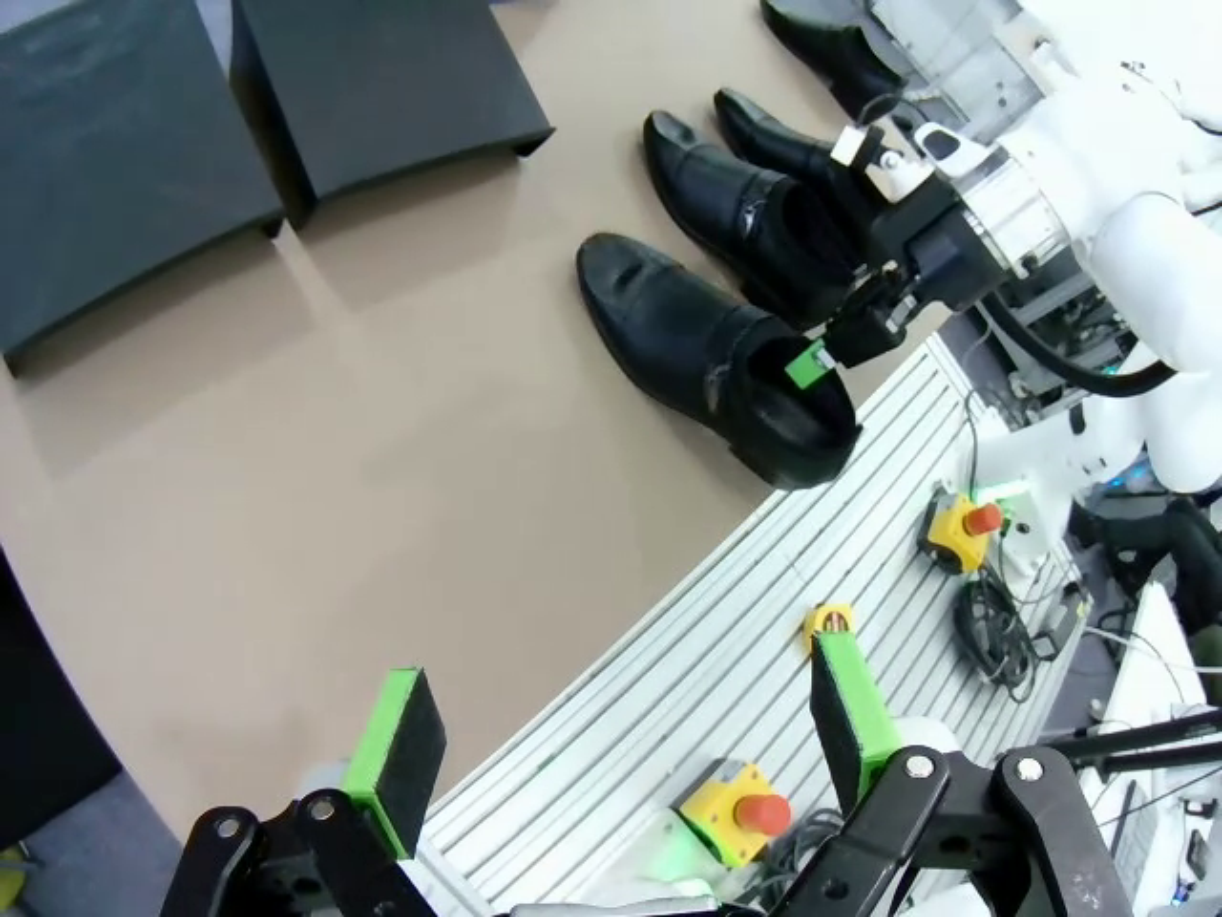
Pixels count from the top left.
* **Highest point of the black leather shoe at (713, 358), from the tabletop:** 9.8 cm
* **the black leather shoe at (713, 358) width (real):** 9.8 cm
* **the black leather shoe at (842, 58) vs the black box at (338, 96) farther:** The black leather shoe
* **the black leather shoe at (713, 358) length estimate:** 27.2 cm
